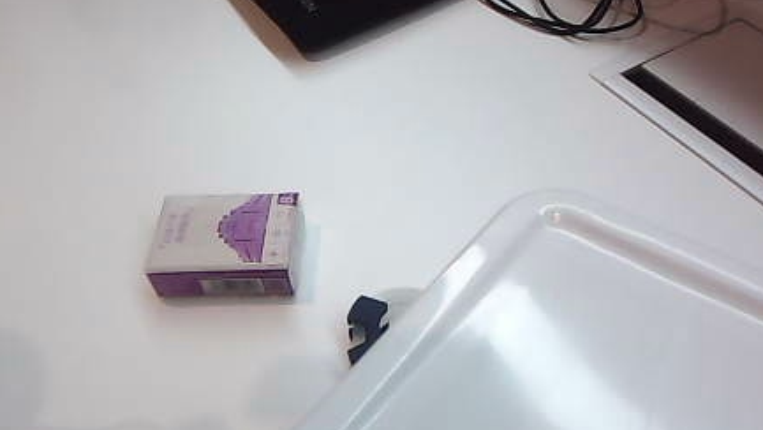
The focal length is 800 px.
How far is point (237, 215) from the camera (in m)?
0.416
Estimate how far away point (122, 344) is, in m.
0.408
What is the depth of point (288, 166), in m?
0.478
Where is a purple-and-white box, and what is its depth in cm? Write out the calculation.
Location: (219, 244)
Edge pixels: (152, 244), (300, 244)
Apparent size = 300 − 152 = 148 px
Real size ≈ 7.6 cm
Depth = focal length × real size / apparent size = 800 × 7.6 / 148 = 41.1 cm
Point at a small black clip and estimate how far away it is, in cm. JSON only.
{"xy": [367, 323], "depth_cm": 37.6}
